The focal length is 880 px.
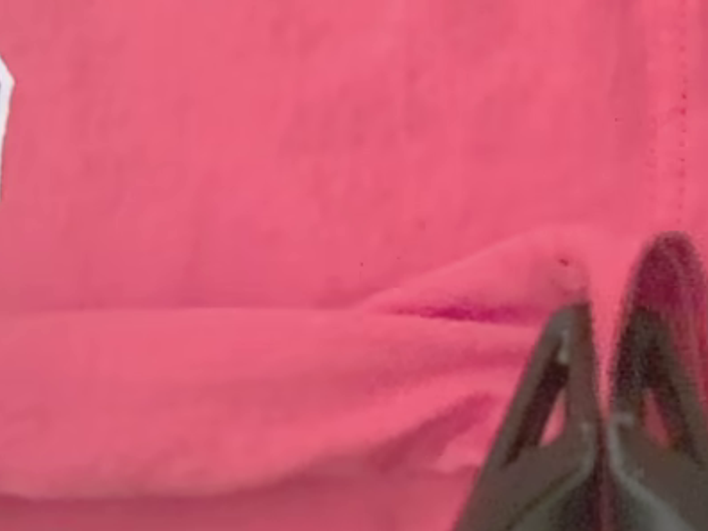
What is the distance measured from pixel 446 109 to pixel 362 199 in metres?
0.021

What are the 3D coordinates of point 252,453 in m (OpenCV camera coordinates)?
(-0.015, 0.030, 0.151)

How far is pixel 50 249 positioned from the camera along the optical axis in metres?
0.191

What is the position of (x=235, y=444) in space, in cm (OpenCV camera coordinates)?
(-1.8, 2.9, 15.2)

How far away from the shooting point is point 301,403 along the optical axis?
14.6 cm

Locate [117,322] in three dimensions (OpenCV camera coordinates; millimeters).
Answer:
(-39, 10, 168)

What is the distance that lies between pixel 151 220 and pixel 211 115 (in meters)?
0.023

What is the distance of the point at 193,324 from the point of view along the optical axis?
0.159 meters

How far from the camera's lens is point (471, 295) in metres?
0.134

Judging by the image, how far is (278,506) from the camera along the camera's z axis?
15.6 cm

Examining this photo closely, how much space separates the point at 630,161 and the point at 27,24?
0.138 m

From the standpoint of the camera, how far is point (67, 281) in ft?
0.616

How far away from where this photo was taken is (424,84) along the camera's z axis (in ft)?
0.489

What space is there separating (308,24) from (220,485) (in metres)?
0.081

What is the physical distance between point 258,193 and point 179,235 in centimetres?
1.8

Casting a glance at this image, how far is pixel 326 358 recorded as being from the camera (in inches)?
5.65

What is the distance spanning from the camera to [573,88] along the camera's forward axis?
0.134 metres
